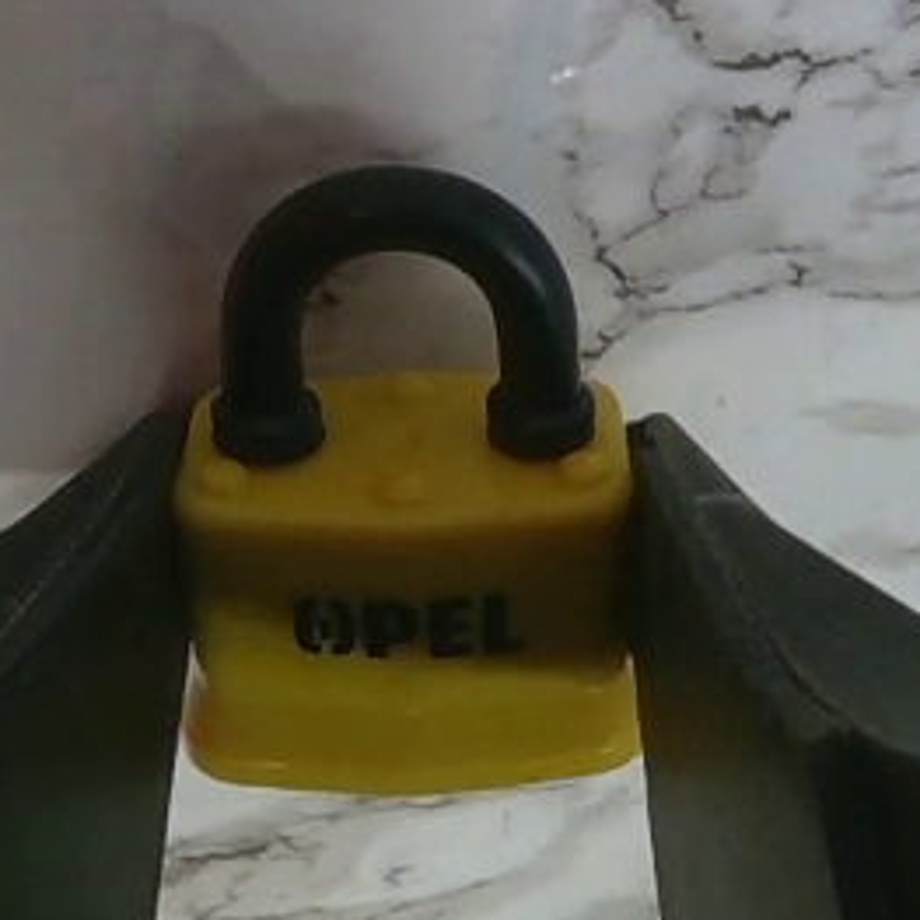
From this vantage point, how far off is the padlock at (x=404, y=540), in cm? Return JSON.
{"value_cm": 12.5}
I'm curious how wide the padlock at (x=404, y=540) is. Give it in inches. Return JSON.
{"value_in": 1.6}
